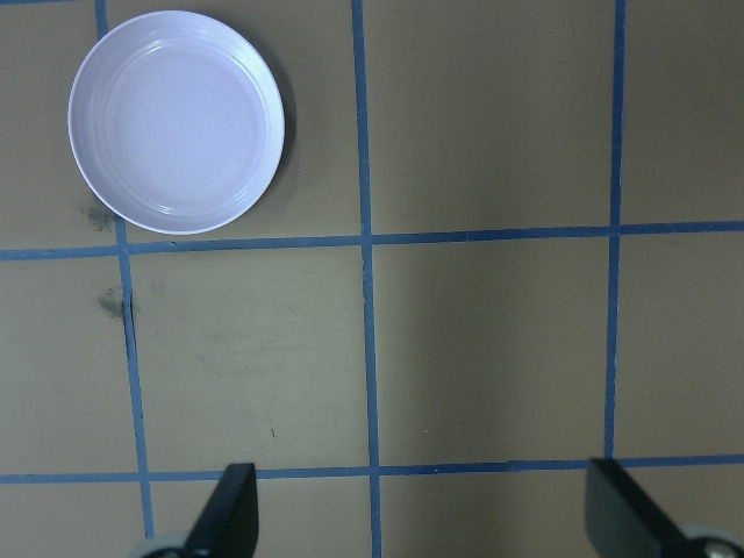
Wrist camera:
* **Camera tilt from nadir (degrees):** 8 deg
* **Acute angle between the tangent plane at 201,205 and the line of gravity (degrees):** 69 deg
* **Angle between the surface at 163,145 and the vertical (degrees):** 89 deg
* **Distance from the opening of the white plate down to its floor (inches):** 0.8 inches
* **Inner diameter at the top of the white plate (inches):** 7.4 inches
